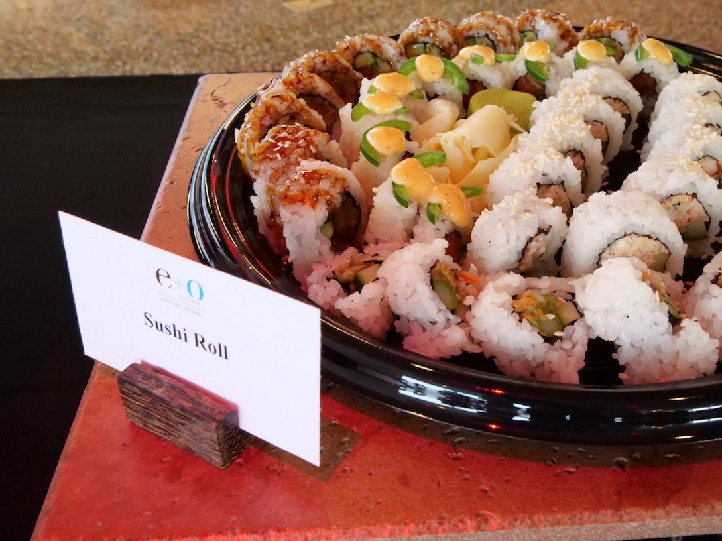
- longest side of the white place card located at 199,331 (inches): 3.4
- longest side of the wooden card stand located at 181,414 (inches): 1.7
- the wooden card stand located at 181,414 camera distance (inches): 12.3
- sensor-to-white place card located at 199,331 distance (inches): 12.0
